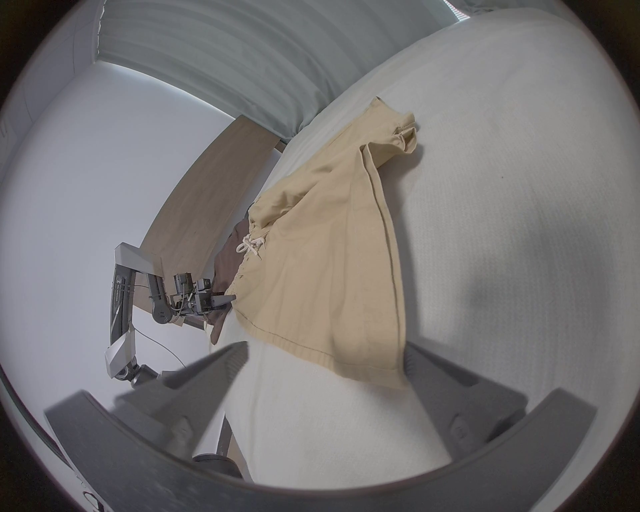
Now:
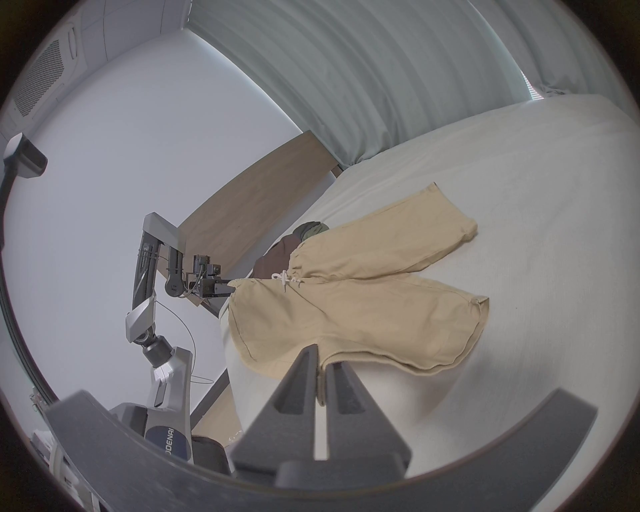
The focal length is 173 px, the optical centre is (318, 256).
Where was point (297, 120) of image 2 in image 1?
[227, 109]
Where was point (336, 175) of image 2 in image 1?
[281, 150]
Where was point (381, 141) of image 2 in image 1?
[315, 102]
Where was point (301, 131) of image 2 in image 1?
[233, 118]
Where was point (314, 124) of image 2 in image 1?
[245, 107]
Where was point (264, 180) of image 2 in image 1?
[207, 177]
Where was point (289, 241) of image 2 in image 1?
[241, 226]
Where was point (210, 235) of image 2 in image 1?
[170, 250]
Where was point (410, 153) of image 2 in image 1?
[344, 100]
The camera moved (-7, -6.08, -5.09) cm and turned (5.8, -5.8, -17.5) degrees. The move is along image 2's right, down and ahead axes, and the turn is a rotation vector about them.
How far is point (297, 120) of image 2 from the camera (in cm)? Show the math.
Match in image 1: (227, 109)
Lens distortion: too large to triangulate
Estimated depth ≈ 122.3 cm
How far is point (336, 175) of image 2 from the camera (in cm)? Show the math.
Match in image 1: (281, 150)
Lens distortion: too large to triangulate
Estimated depth ≈ 142.4 cm
